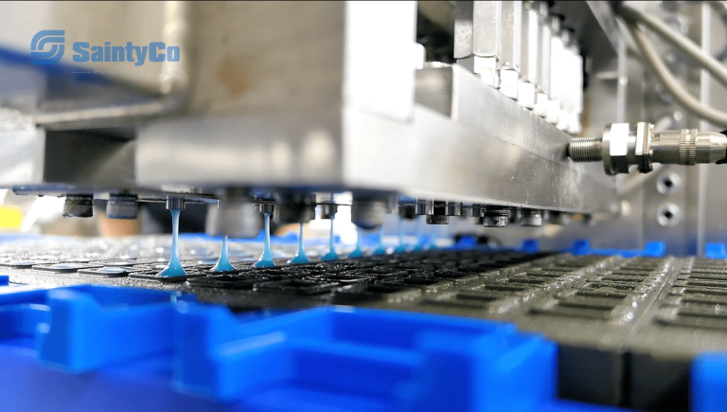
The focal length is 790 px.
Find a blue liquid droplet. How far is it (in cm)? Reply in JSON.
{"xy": [174, 256], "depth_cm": 32.9}
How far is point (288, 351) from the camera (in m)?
0.218
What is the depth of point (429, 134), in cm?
24.4
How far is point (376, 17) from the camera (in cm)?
22.4
